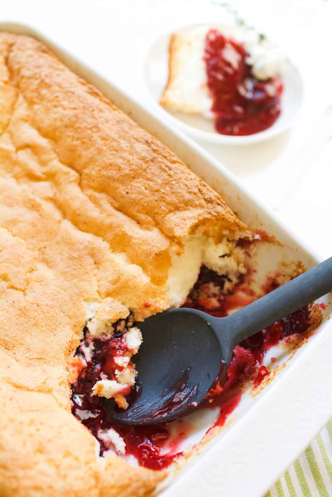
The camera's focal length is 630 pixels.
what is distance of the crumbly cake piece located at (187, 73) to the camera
Somewhere near 54.0 cm.
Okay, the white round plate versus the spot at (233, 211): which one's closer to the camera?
Looks like the spot at (233, 211).
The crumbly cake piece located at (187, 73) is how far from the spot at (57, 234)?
I'd say 20.4 cm.
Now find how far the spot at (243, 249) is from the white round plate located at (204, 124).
Straight line: 14.0 cm.
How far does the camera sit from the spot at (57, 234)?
Looks like 42.6 cm.
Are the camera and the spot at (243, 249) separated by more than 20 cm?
Yes
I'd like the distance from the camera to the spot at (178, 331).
It's about 41.3 cm away.
